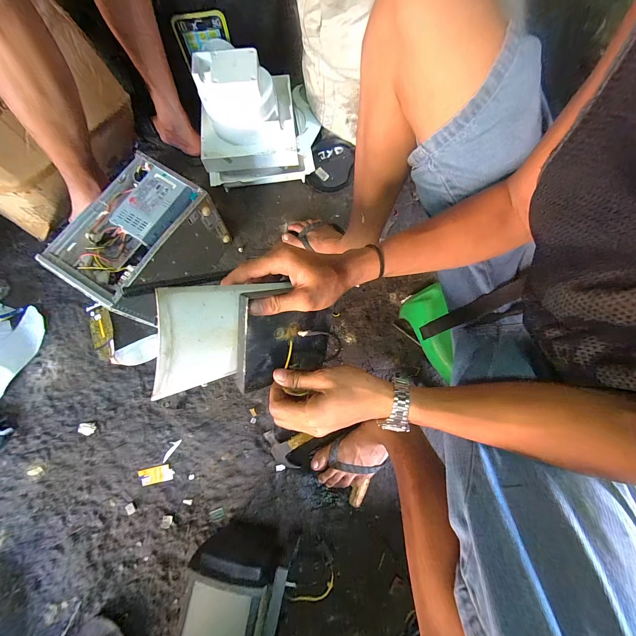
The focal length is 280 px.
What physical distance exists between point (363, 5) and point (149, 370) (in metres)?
0.827

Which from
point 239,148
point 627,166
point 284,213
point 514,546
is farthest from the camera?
point 284,213

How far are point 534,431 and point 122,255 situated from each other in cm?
70.0

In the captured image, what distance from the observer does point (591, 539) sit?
0.230 meters

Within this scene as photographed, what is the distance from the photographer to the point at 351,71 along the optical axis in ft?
1.876

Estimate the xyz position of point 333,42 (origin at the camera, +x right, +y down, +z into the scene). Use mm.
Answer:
(31, -528, 539)

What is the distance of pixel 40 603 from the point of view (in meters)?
0.557

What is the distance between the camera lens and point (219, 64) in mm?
606

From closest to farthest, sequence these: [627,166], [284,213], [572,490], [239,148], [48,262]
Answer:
1. [627,166]
2. [572,490]
3. [48,262]
4. [239,148]
5. [284,213]

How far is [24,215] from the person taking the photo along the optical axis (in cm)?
63.8

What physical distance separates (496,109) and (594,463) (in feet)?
1.227

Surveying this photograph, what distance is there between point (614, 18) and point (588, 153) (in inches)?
22.96

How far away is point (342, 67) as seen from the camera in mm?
574

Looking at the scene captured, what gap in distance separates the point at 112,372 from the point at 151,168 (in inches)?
18.22

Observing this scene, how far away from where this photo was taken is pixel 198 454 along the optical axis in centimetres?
62.9

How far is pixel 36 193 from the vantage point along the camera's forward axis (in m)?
0.591

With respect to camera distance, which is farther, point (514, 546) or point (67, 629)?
point (67, 629)

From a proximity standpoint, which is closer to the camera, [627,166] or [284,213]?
[627,166]

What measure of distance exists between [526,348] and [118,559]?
33.03 inches

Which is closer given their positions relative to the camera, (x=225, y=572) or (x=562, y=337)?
(x=562, y=337)

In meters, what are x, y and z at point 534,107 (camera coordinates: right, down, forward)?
(0.243, -0.237, 0.316)

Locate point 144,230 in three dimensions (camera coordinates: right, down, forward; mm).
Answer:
(-328, -165, 530)

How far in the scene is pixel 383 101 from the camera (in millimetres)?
374
